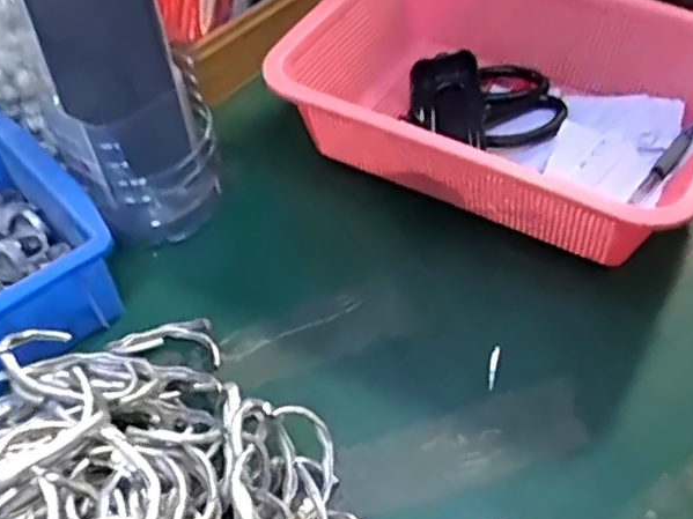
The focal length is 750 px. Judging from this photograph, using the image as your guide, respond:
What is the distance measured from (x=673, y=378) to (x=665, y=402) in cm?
1.7

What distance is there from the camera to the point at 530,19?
587mm

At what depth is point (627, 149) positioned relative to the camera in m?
0.517

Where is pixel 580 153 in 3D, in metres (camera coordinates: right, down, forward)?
(0.161, -0.073, 0.512)

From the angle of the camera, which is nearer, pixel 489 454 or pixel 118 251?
pixel 489 454

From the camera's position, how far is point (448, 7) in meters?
0.605

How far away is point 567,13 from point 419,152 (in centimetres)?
19.1

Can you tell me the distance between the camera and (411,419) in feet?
1.381

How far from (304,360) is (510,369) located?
0.406 ft

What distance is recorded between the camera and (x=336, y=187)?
0.540 metres

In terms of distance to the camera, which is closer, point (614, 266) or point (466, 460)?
point (466, 460)

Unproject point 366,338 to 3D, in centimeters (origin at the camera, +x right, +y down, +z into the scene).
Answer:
(1.2, 4.7, 44.8)

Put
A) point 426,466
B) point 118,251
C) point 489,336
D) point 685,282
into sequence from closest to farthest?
point 426,466 < point 489,336 < point 118,251 < point 685,282

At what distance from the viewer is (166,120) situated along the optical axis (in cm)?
48.7

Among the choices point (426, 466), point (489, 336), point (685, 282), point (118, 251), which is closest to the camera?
point (426, 466)

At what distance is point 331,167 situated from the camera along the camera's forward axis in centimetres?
55.0

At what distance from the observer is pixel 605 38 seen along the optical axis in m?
0.562

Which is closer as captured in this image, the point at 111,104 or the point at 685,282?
the point at 111,104

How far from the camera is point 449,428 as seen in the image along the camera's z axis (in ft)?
1.373

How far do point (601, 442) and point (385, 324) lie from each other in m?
0.142

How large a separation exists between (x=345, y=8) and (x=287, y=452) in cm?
32.8

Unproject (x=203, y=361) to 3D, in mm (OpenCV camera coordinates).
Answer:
(-87, 62, 456)

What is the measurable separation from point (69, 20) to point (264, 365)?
0.231 metres
